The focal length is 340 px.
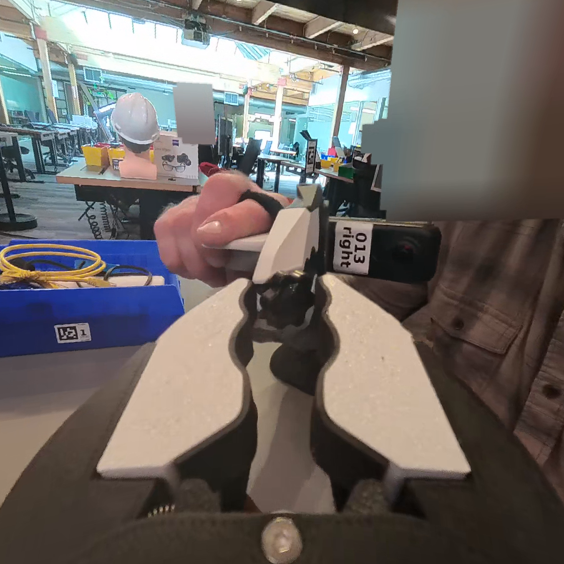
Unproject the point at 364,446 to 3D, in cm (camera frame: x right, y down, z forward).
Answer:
(1.6, 3.2, 6.3)

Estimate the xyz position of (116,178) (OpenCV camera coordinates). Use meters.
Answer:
(-0.824, -0.505, 1.715)

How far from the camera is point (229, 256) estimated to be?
0.22 meters

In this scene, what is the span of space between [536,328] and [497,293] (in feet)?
0.16

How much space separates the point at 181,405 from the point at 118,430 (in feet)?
0.04

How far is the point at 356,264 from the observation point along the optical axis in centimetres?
26.8

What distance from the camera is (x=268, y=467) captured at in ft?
1.09

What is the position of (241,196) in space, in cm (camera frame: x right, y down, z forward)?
(-2.5, -5.0, 20.6)

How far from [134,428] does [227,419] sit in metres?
0.02

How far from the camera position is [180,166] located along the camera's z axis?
2.02m

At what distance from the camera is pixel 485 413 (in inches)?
2.78

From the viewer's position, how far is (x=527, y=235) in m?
0.31

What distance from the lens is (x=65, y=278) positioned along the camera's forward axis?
47.5cm

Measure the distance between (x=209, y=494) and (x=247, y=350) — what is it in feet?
0.16

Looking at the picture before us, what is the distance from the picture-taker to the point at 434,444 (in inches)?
2.52

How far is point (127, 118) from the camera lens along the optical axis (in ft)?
5.32

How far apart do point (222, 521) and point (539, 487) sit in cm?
5.5

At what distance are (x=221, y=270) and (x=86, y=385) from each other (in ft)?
1.00
